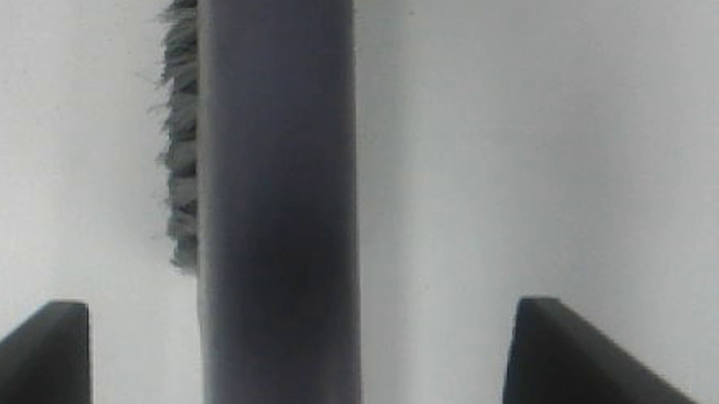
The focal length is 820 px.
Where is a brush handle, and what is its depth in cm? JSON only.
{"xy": [276, 222], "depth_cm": 14.6}
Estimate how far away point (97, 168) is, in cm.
25.4
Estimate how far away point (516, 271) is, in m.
0.276
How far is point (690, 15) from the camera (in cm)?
28.0
